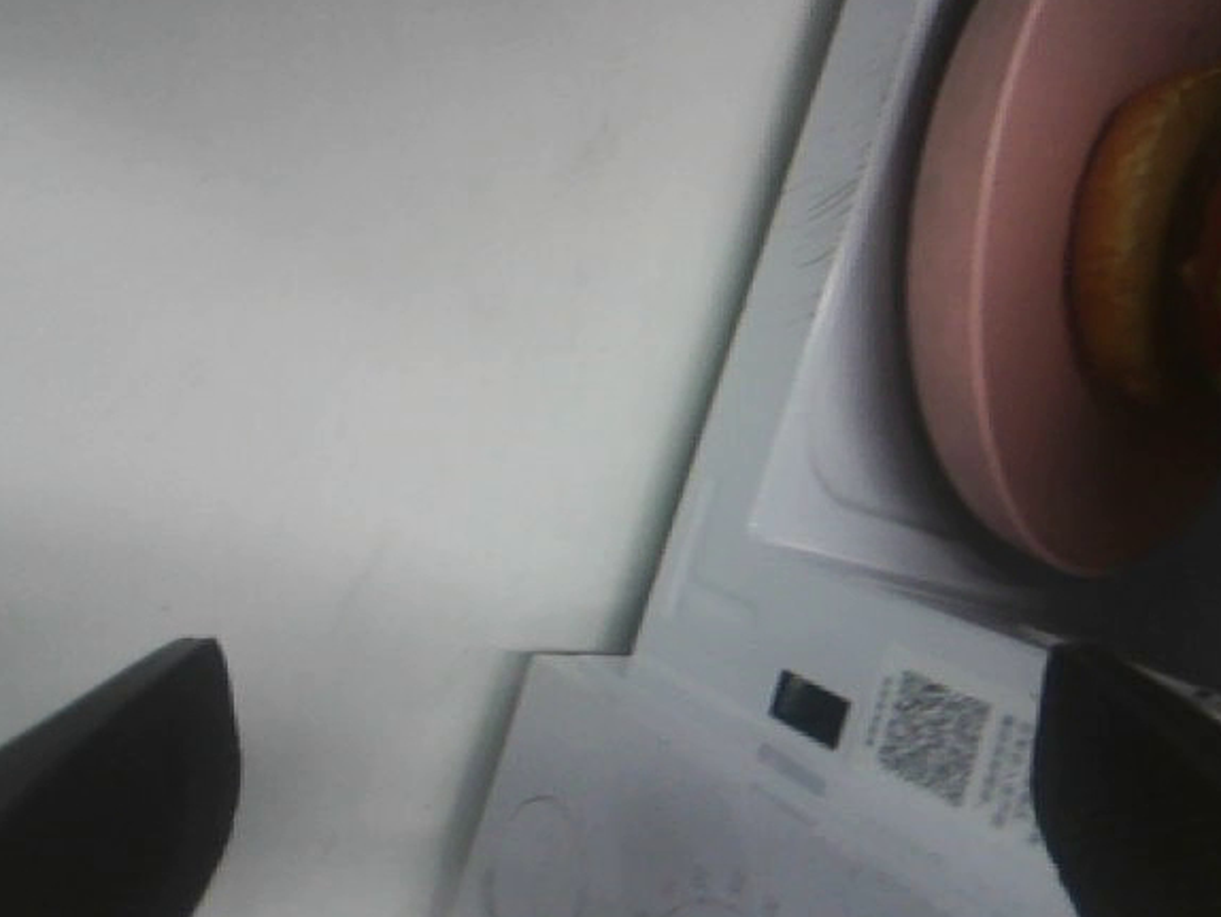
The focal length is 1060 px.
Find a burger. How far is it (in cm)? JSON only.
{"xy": [1194, 258], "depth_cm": 32.2}
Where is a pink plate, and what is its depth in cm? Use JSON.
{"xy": [1075, 481], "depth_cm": 34.1}
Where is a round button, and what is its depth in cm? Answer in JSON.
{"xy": [537, 873], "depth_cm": 26.9}
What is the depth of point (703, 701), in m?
0.24
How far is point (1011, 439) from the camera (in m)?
0.33
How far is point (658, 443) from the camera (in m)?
0.32
